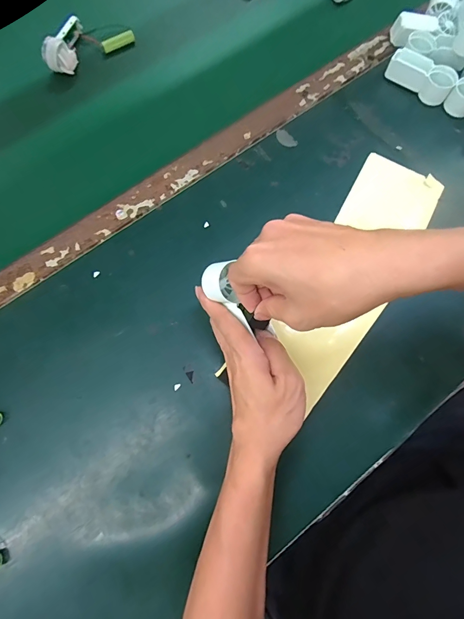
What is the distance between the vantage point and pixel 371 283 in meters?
0.22

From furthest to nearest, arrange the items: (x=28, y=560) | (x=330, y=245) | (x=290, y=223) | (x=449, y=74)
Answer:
(x=449, y=74), (x=28, y=560), (x=290, y=223), (x=330, y=245)

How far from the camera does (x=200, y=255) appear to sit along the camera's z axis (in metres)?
0.44

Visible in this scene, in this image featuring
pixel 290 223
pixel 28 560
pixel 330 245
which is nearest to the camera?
pixel 330 245

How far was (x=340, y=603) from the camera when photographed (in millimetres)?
387

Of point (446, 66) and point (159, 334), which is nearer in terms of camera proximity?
point (159, 334)

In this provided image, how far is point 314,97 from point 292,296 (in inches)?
15.56

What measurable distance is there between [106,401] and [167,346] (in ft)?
0.29

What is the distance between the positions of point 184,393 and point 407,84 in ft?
1.73

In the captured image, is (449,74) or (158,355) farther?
(449,74)

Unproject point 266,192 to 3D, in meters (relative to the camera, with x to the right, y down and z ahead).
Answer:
(0.045, -0.153, 0.461)

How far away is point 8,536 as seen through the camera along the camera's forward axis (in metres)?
0.36

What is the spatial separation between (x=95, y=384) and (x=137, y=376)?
0.150 ft

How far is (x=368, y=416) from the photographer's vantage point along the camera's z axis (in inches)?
15.85

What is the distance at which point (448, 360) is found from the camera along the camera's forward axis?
0.42 meters

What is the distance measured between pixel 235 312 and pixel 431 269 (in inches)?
6.66

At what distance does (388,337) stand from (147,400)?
0.29 metres

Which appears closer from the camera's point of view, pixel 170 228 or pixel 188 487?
pixel 188 487

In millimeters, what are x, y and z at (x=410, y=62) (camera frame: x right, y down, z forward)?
(247, -341, 485)

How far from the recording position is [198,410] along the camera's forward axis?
39.5cm

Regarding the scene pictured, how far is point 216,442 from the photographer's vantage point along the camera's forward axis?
1.276 ft

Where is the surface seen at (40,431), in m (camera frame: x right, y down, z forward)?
(-0.209, 0.133, 0.382)

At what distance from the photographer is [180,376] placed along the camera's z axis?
0.40 m
